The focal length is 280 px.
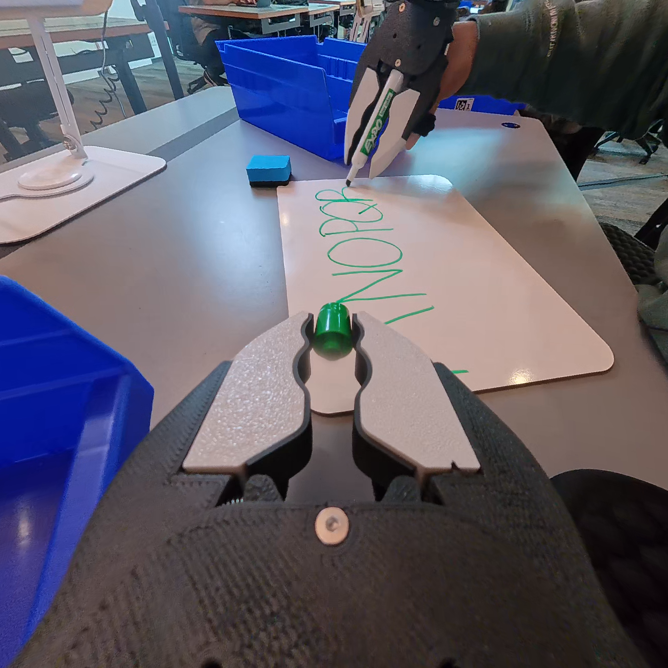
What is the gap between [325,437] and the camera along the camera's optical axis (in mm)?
163

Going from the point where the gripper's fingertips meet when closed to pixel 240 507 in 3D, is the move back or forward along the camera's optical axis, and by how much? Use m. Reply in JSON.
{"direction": "back", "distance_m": 0.092}

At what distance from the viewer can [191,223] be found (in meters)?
0.302

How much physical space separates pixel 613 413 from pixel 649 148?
385.4 cm

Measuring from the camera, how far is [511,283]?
251mm

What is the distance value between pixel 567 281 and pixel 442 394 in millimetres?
260

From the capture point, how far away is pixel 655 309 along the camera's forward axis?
208 millimetres

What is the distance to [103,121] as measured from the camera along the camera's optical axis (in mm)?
2459

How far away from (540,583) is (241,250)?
0.288 meters

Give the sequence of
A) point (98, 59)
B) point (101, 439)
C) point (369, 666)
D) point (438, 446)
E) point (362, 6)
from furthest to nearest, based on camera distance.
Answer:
1. point (98, 59)
2. point (362, 6)
3. point (101, 439)
4. point (438, 446)
5. point (369, 666)

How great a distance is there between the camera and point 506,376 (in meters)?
0.190

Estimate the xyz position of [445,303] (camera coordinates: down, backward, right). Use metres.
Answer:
(-0.025, -0.233, 0.092)

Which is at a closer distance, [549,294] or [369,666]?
[369,666]

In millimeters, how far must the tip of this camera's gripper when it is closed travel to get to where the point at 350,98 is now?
322

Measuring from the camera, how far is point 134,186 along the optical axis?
351 millimetres

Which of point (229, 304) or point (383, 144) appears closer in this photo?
point (229, 304)

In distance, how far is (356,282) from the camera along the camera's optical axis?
248 mm

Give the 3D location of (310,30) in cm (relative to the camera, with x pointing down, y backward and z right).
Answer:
(-367.0, -339.2, -28.4)

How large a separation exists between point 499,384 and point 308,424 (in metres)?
0.163

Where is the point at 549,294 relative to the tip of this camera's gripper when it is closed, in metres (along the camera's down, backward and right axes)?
(-0.026, -0.099, 0.187)

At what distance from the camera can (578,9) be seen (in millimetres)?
280

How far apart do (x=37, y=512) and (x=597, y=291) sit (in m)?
0.413

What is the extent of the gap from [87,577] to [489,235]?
35.7cm

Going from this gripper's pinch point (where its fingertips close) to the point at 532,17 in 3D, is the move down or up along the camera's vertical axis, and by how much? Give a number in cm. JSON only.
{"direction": "up", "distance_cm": 31.1}

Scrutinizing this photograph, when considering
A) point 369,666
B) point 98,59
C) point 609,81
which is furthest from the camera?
point 98,59

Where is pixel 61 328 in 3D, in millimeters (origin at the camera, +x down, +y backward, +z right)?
(-2, -109, -105)

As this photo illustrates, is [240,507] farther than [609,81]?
No
